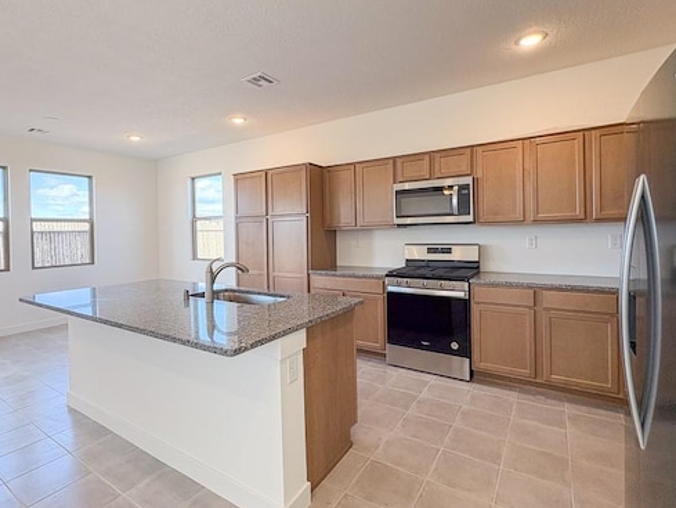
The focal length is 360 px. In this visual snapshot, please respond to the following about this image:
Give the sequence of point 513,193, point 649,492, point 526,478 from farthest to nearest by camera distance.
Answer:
point 513,193 → point 526,478 → point 649,492

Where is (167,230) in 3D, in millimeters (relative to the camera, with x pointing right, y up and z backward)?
(-3155, 447, -6427)

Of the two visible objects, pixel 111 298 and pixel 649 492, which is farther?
pixel 111 298

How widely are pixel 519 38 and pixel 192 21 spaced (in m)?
2.29

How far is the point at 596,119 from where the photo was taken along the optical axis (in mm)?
3231

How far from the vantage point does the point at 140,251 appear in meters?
6.29

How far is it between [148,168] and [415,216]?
512 cm

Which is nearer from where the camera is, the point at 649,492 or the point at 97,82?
the point at 649,492

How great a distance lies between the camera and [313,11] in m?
2.17

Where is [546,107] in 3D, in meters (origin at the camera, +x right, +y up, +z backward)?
(1.86, 1.34, -3.39)

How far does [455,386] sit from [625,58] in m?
3.04

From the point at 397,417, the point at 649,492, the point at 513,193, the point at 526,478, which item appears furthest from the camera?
the point at 513,193

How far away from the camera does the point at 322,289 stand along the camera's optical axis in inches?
162

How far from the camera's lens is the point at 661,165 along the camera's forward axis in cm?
115

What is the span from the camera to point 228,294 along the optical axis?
2.74 metres

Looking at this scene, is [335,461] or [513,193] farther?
[513,193]

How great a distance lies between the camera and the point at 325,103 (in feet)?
12.6

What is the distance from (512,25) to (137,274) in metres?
6.39

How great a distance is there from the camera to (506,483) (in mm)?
2073

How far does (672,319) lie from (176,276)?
6565 millimetres

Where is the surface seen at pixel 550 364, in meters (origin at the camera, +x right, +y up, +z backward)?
(1.64, -0.85, -3.04)

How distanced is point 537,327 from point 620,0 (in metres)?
2.26

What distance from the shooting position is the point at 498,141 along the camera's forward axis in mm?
3351
